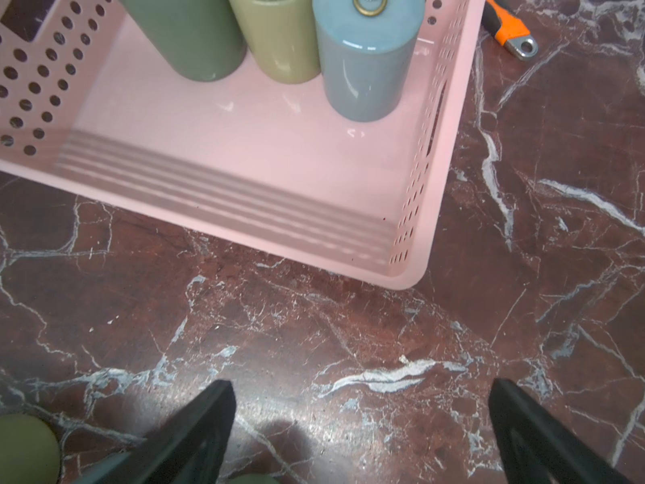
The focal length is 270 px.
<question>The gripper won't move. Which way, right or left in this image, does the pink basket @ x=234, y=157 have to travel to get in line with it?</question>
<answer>Right</answer>
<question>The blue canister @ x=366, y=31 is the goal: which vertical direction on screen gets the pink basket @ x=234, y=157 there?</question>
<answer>Up</answer>
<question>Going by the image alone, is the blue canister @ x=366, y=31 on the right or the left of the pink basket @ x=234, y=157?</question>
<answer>Right</answer>
